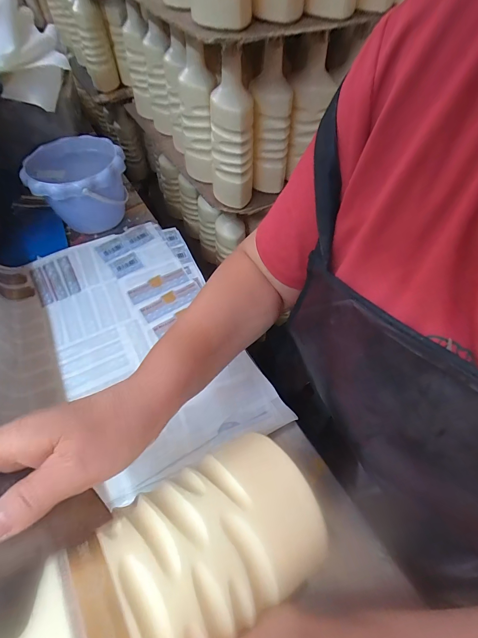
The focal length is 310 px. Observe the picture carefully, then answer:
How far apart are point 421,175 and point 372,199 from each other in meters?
0.031

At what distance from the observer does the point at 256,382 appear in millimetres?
404

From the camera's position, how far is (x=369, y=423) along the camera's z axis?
9.98 inches

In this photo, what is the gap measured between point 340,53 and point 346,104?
446 mm

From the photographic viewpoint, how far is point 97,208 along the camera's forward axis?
1.689 ft

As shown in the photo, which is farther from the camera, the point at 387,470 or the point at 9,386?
the point at 9,386

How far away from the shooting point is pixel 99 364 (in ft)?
1.376

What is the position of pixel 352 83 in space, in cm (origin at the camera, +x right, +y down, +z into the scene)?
(7.6, -15.8, 21.2)

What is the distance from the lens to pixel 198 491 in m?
0.222

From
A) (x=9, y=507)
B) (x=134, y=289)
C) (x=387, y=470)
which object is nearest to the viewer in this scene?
(x=9, y=507)

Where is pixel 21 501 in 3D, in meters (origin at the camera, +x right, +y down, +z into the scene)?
(-0.123, 0.103, 0.178)

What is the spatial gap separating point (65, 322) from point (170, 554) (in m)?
0.370

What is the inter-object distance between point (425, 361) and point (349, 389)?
0.231ft

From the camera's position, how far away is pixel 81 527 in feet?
0.641

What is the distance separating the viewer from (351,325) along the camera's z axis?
0.243 m

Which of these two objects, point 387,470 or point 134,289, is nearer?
point 387,470

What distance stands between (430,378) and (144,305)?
387mm

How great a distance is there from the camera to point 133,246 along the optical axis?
0.555 m

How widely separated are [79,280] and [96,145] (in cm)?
25.4

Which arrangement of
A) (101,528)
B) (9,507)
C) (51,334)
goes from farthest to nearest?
(51,334) > (101,528) > (9,507)

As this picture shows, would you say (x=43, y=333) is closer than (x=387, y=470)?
No

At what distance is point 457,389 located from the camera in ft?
0.654

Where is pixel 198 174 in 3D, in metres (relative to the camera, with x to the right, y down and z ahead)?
(-0.085, -0.306, 0.665)
